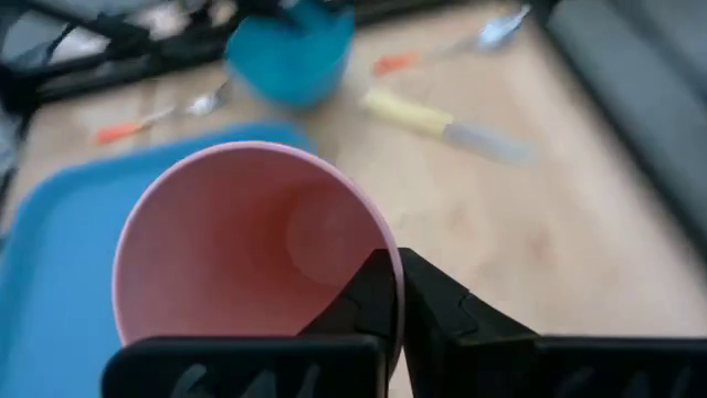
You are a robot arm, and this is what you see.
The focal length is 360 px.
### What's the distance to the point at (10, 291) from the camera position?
37 cm

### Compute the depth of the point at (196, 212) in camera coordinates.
11 cm

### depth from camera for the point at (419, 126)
41 cm

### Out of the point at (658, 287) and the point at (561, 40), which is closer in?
the point at (658, 287)

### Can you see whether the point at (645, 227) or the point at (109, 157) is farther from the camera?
the point at (109, 157)

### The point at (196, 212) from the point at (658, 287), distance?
38 cm

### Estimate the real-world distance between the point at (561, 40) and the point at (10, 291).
68 cm

